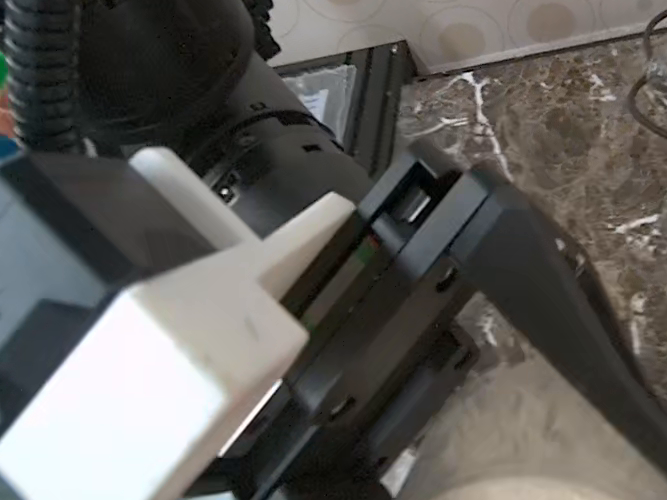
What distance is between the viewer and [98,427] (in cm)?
10.1

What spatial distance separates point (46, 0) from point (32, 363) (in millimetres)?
54

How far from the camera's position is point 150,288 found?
0.101 metres

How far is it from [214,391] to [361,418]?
103 millimetres

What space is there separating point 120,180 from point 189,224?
0.042 ft

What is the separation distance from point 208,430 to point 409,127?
0.648 metres

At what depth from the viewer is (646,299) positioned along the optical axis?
501 millimetres

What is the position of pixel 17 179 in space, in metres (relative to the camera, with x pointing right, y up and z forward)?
(-0.041, 0.010, 0.104)

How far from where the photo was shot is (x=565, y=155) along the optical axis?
0.607 meters

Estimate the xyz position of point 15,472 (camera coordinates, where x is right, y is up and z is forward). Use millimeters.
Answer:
(-39, -26, 105)

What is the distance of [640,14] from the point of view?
2.288 feet

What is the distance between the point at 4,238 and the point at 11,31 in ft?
0.126

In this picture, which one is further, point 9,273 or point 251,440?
point 251,440

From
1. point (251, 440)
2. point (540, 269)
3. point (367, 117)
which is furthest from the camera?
point (367, 117)

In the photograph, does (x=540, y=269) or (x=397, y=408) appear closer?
(x=540, y=269)

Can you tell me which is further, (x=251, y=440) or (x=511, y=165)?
(x=511, y=165)

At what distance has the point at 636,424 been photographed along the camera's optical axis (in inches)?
5.62

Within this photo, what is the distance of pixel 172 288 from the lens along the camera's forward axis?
104mm

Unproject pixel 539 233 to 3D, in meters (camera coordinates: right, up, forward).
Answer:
(0.047, 0.003, 0.147)

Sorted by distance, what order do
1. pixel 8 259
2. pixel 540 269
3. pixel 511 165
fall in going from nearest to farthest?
1. pixel 8 259
2. pixel 540 269
3. pixel 511 165

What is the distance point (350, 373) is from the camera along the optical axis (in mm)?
169

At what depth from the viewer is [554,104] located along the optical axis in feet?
2.123

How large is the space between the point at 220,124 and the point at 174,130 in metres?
0.018
